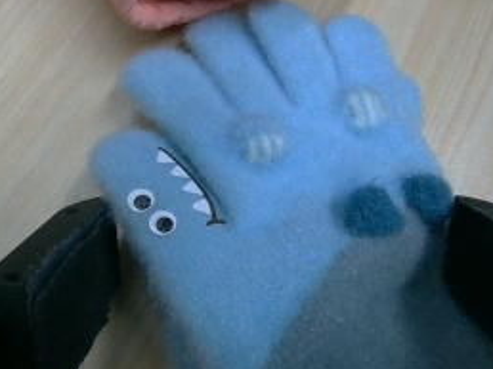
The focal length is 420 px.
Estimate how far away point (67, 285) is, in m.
0.068
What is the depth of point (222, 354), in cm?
7.4
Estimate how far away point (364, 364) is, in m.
0.076
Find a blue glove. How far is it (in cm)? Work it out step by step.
Location: (281, 197)
Edge pixels: (151, 286), (447, 188)
Size in the image = √((447 - 151)² + (286 - 188)²) = 312 px
Real size ≈ 6.8 cm
Depth = focal length · real size / size in the image = 420 · 6.8 / 312 = 9.2 cm
